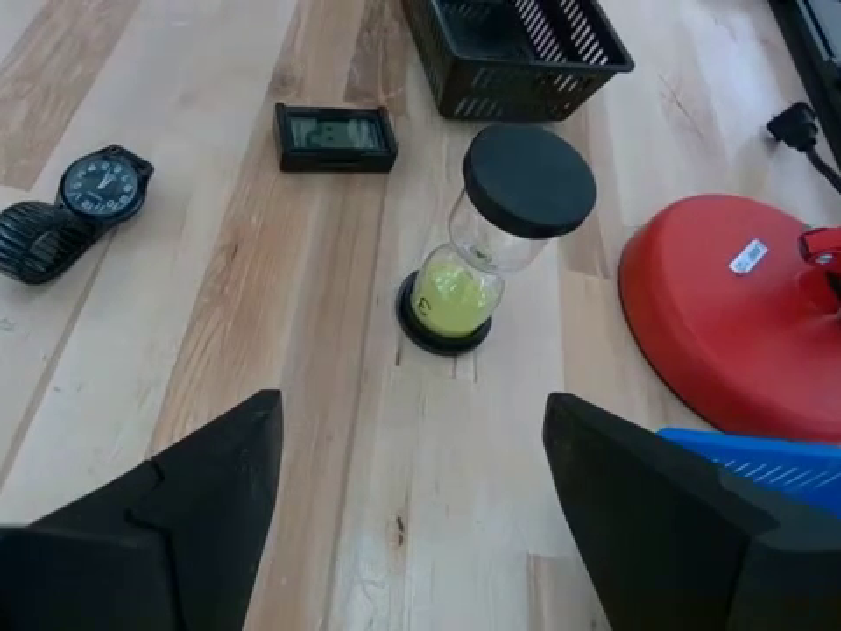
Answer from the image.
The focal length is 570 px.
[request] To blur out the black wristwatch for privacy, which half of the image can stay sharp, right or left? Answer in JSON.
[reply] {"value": "right"}
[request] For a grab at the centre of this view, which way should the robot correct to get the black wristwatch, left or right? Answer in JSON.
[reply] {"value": "left"}
